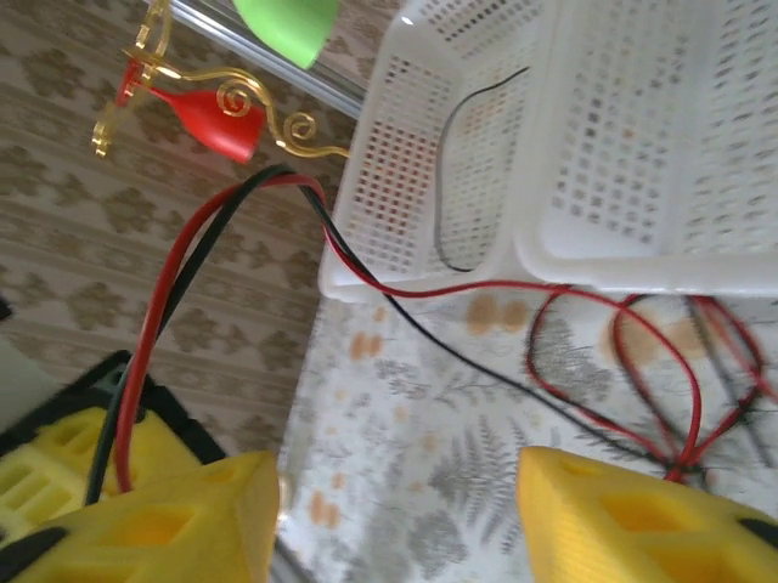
For alignment with the white basket at (652, 170), how should the TCP move across and up or down in its own frame?
A: left by 17.1cm / up by 1.3cm B: right by 17.1cm / up by 1.3cm
Answer:
B
What's the forward offset of the white basket at (652, 170) from the fingertips along the tool axis?
A: 24.2cm B: 13.3cm
Answer:
A
